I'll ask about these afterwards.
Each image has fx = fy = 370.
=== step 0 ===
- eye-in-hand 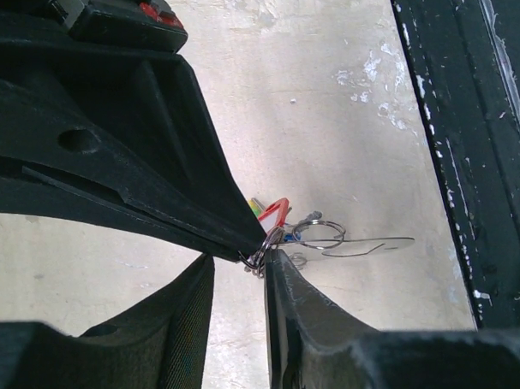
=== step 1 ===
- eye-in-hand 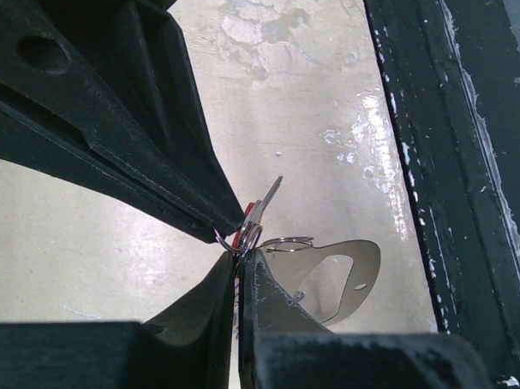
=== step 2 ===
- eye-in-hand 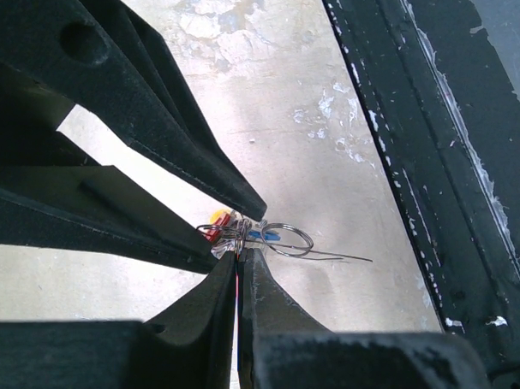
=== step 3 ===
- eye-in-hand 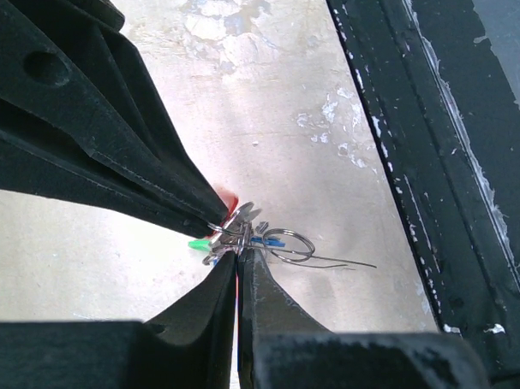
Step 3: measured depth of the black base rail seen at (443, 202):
28.5 cm
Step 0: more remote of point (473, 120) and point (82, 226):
Point (82, 226)
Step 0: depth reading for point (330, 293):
29.6 cm
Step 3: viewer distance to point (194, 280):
30.5 cm
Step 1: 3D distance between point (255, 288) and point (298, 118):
23.6 cm
